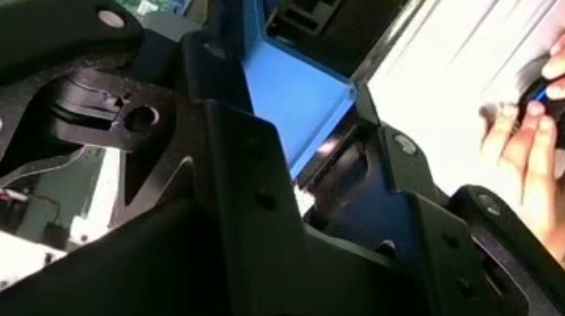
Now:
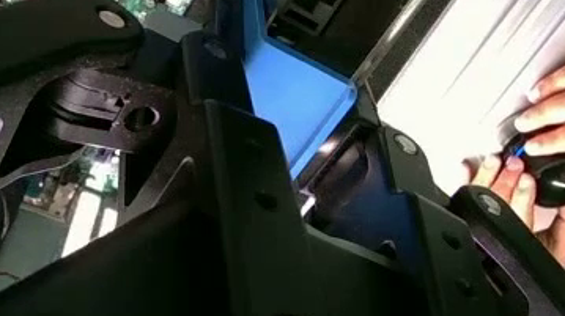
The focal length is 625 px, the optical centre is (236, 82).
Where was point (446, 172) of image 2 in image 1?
[466, 120]
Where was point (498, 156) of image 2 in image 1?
[515, 105]
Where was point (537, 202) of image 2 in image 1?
[557, 144]
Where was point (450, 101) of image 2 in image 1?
[473, 47]
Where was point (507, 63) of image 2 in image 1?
[529, 9]
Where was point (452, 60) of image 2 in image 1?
[475, 6]
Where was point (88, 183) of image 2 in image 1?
hidden
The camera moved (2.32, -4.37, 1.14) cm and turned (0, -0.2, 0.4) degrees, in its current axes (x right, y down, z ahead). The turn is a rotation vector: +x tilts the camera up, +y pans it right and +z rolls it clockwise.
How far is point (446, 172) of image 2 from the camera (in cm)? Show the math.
In image 1: (466, 120)
Lens distortion: small
Corrected for the turn = (466, 120) rotated by (0, 0.2, -0.4) degrees = (469, 118)
Disparity in y = 118 - 172 = -54 px
Pixels from centre = 118 - 82 = 36 px
Depth = (focal length * move down - pixels from centre * move ahead) / disparity = (625 * (-4.37) - 36 * 1.14) / (-54) = (-2731.25 - 41.04) / (-54) = -2772.29 / (-54) = 51.3 cm
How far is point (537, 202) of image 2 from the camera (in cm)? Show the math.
In image 1: (557, 144)
Lens distortion: small
Corrected for the turn = (557, 144) rotated by (0, 0.2, -0.4) degrees = (560, 142)
Disparity in y = 142 - 202 = -60 px
Pixels from centre = 142 - 82 = 60 px
Depth = (focal length * move down - pixels from centre * move ahead) / disparity = (625 * (-4.37) - 60 * 1.14) / (-60) = (-2731.25 - 68.4) / (-60) = -2799.65 / (-60) = 46.7 cm
